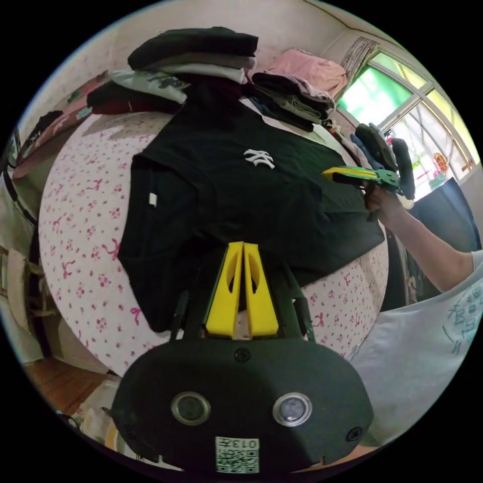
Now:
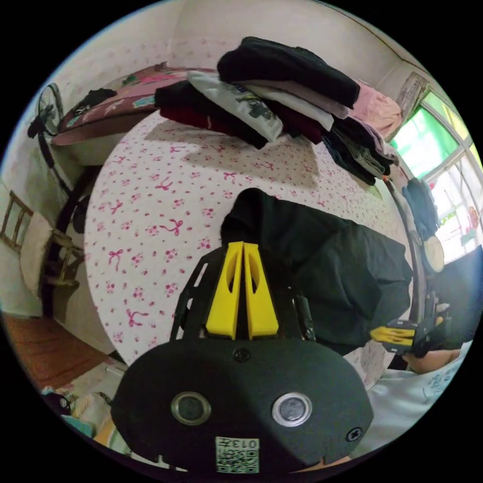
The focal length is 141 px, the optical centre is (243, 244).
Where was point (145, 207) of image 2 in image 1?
[78, 180]
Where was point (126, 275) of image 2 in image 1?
[63, 234]
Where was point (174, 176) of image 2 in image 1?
[101, 152]
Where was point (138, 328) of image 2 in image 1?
[70, 277]
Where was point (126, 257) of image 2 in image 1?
[64, 220]
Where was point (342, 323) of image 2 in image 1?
[287, 244]
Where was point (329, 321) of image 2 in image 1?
[266, 241]
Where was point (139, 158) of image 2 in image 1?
[77, 150]
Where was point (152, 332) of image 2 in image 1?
[79, 277]
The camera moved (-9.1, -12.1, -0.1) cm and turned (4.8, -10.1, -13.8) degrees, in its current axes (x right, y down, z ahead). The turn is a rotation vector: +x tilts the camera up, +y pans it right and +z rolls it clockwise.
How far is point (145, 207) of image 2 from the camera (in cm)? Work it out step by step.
Same point in image 1: (78, 180)
Lens distortion: too large to triangulate
Depth ≈ 20.4 cm
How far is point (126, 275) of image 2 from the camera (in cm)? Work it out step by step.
Same point in image 1: (63, 234)
Lens distortion: too large to triangulate
Depth ≈ 16.5 cm
